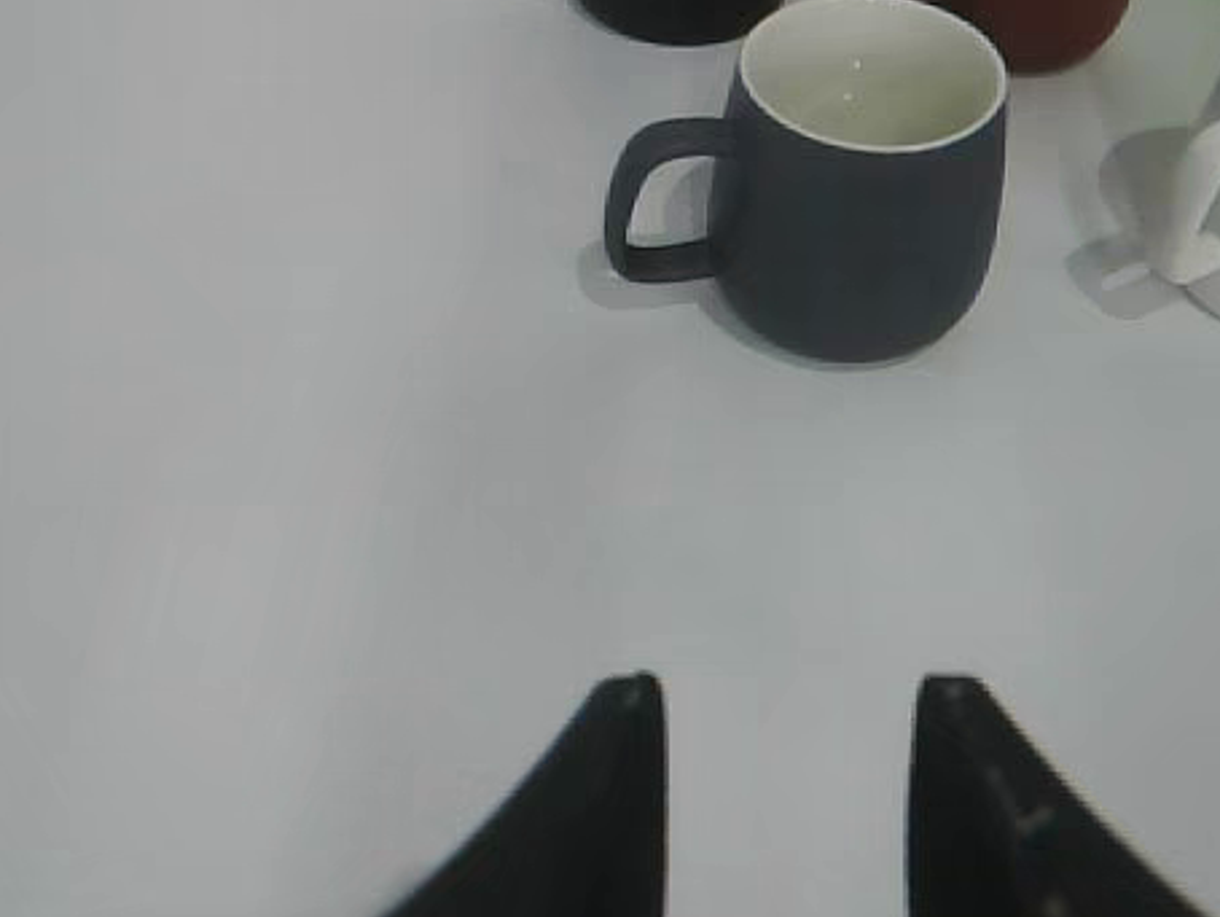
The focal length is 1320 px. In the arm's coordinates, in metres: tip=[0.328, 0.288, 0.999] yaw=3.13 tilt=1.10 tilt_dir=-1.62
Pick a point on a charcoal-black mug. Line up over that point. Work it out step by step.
Charcoal-black mug: pixel (855, 170)
Spot straight below the gripper: below the image
Offset right in the image ≈ 0.028 m
Offset up in the image ≈ 0.230 m
Image right, in the arm's axes = (cos(yaw), sin(yaw)) = (cos(3.13), sin(3.13)) = (-1.000, 0.012)
Image up, in the arm's axes = (-sin(yaw), cos(yaw)) = (-0.012, -1.000)
Move = offset right × image right + offset up × image up = 0.028 × (-1.000, 0.012) + 0.230 × (-0.012, -1.000) = (-0.031, -0.230) m
Target = tip + move = (0.328, 0.288) + (-0.031, -0.230) = (0.297, 0.058) m
Length of the move = √((-0.031)² + (-0.230)²) = 0.232 m
Lined up before moving (within 0.02 m)? 0.232 ≥ 0.02, so no
